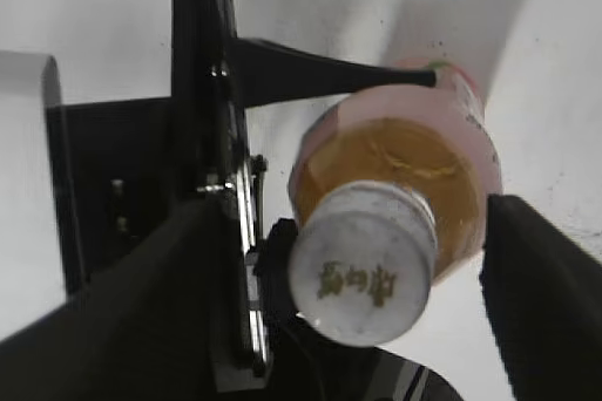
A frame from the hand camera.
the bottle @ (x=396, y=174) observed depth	15 cm
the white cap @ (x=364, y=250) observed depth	12 cm
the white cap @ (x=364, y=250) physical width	3 cm
